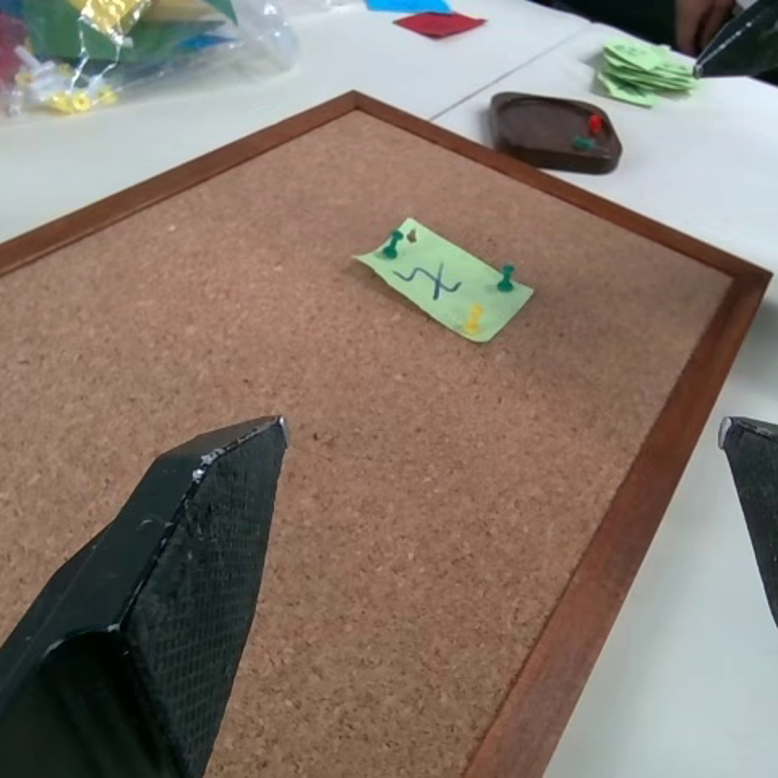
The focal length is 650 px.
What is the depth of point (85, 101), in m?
0.375
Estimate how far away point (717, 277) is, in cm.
35.1
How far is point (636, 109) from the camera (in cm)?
51.3
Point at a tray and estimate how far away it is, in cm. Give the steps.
Pixel: (555, 133)
Edges: (487, 125), (620, 142)
Span in the image = √((620 - 487)² + (142 - 125)²) = 134 px
Physical span ≈ 9.4 cm
Depth = focal length · physical span / span in the image = 650 · 9.4 / 134 = 45.6 cm
